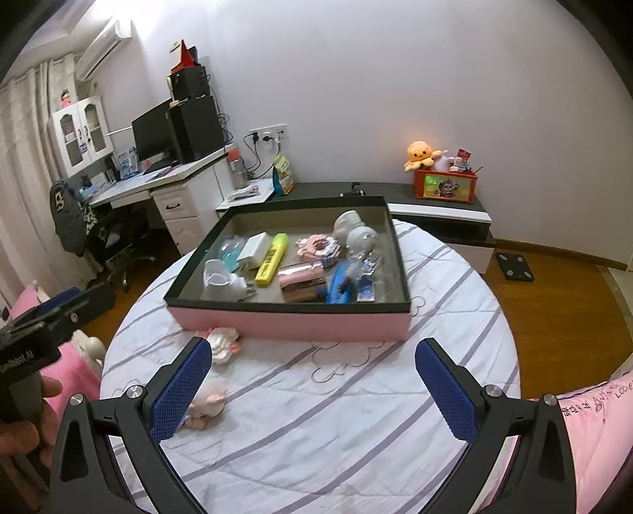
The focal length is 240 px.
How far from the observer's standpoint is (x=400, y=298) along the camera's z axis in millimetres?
245

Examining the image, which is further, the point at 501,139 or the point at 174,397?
the point at 501,139

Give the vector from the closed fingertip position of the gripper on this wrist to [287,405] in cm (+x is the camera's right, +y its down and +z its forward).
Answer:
(-2.5, 9.0, 7.6)

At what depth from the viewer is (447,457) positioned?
0.136 metres

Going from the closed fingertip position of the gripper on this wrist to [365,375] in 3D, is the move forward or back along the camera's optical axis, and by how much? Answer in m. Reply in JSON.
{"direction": "forward", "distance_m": 0.088}

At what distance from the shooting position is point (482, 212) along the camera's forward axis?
973 mm

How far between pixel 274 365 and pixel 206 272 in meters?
0.145

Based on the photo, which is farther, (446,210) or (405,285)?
(446,210)

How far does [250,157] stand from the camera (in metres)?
1.424

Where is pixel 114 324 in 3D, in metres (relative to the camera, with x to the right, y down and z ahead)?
(-1.408, 0.381, 1.289)

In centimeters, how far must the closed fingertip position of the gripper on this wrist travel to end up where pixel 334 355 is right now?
12.5

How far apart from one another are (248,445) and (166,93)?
2.026 metres

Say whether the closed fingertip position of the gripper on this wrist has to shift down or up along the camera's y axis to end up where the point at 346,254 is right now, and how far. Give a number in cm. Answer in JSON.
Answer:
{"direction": "up", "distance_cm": 6.0}

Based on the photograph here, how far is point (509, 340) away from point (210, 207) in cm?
139.0

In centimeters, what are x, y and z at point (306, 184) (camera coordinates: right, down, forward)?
(-3.6, -53.2, 143.6)

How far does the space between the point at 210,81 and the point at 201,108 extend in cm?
28.2

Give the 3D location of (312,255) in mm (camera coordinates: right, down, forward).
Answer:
(1, -21, 329)

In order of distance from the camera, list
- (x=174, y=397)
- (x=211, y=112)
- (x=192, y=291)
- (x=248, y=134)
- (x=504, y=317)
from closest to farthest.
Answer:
(x=174, y=397) < (x=504, y=317) < (x=192, y=291) < (x=211, y=112) < (x=248, y=134)

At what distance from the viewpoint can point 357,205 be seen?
391 mm

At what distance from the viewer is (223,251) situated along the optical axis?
391 millimetres

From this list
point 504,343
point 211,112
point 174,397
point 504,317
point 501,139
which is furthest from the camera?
point 211,112

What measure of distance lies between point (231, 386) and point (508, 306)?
1.380 metres

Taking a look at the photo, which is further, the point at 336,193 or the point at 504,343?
the point at 336,193

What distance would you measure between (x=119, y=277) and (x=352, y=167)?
2.086 m

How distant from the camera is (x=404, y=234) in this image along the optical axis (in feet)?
1.241

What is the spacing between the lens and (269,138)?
1.310 meters

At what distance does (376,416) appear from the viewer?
18.4cm
